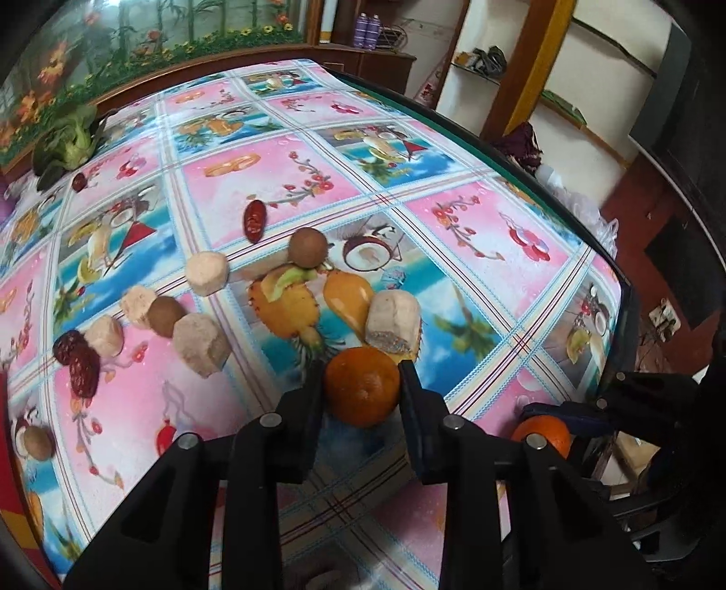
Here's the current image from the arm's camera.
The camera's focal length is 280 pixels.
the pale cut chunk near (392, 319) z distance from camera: 13 centimeters
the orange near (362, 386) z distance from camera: 10 centimeters
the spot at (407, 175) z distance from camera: 24 centimeters
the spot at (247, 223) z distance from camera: 16 centimeters
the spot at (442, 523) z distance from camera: 9 centimeters
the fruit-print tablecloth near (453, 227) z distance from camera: 21 centimeters
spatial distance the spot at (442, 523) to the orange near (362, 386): 8 centimeters
